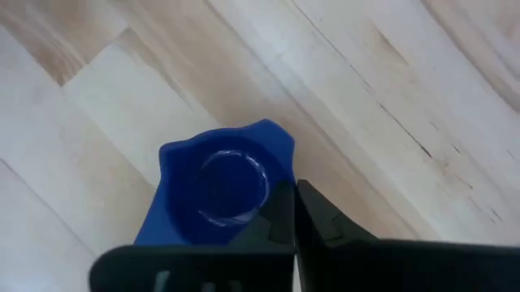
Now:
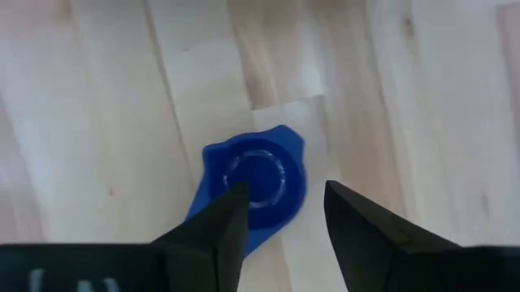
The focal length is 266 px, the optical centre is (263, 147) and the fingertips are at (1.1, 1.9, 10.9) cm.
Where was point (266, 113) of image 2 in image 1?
[78, 79]
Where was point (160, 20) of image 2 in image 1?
out of view
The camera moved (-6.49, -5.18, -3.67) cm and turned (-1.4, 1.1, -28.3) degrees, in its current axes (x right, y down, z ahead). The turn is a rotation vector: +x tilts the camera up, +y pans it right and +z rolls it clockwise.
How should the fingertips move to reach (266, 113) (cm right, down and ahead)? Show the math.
Same point in image 1: (78, 79)
Lens distortion: small
Corrected for the turn = (78, 79) rotated by (1.4, -1.1, 28.3) degrees = (126, -11)
Parallax in x = 126 − 266 = -140 px
Pixels from centre = 126 − 263 = -137 px
Depth = (focal length × move right − pixels from centre × move ahead) / parallax = (266 × (-6.49) − (-137) × (-3.67)) / (-140) = (-1726.34 − 502.79) / (-140) = -2229.13 / (-140) = 15.9 cm
Right of the camera = (x − centre x) × depth / focal length = (266 − 263) × 15.9 / 266 = 0.2 cm
Down from the camera = (y − centre y) × depth / focal length = (113 − 147) × 15.9 / 266 = -2.0 cm
Offset = (right, down, depth) − fingertips = (0.2, -2.0, 15.9) − (1.1, 1.9, 10.9) = (-0.9, -3.9, 5.0) cm
Between the fingers? no
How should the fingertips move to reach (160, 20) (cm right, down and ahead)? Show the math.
Same point in image 1: out of view, so can't triangulate
Estimated depth ≈ 15.2 cm
Right of the camera ≈ -6.0 cm
Down from the camera ≈ -7.4 cm
Offset = (right, down, depth) − fingertips = (-6.0, -7.4, 15.2) − (1.1, 1.9, 10.9) = (-7.1, -9.3, 4.3) cm
Between the fingers? no
